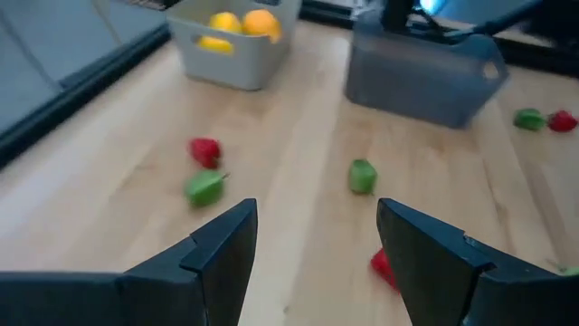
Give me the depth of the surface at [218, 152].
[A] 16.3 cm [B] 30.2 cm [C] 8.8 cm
B
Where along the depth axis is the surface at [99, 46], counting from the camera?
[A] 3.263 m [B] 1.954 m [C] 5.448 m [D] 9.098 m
B
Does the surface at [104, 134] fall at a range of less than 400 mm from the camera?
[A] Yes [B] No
A
